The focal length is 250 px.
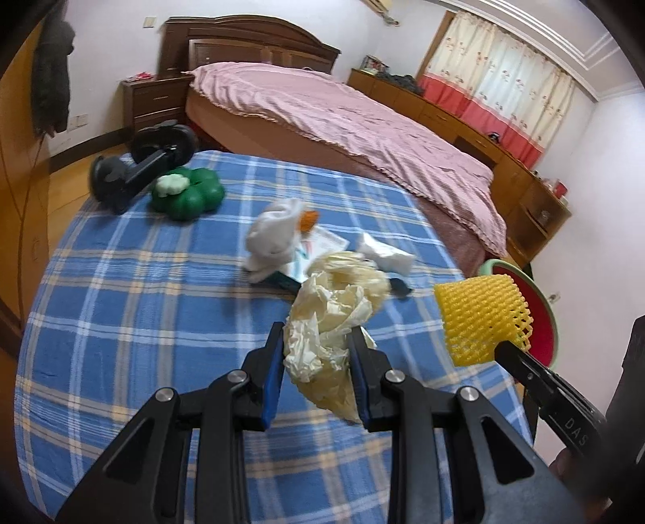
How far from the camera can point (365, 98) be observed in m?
1.975

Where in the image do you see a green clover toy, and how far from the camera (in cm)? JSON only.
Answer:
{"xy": [188, 194], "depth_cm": 24.2}

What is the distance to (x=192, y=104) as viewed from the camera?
46.39 inches

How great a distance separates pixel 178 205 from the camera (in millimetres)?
234

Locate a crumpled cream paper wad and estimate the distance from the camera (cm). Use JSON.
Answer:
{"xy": [327, 327], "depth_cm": 9.9}

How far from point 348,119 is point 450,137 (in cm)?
209.1

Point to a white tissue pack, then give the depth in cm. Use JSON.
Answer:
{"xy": [385, 252], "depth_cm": 27.8}

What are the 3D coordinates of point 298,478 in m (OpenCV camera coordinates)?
(-0.015, 0.149, 0.126)

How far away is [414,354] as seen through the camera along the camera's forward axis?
0.227 m

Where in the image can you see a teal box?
[306,258]

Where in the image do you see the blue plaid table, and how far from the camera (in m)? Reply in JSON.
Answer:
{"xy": [141, 290], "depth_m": 0.181}

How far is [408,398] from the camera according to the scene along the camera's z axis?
65 millimetres

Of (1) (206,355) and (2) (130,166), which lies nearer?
(1) (206,355)

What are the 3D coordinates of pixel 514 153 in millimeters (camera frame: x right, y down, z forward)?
(2469, -1436, 2168)

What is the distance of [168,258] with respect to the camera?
21.3 centimetres

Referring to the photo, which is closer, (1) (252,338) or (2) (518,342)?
(2) (518,342)

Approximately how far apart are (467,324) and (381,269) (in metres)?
0.134

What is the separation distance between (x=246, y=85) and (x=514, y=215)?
107.28 inches

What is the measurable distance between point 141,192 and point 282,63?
2.366 m

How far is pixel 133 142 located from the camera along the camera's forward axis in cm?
25.0

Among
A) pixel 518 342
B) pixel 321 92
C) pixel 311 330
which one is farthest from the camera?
pixel 321 92

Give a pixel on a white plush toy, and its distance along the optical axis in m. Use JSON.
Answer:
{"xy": [274, 238], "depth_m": 0.186}

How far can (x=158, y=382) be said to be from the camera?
14.0cm
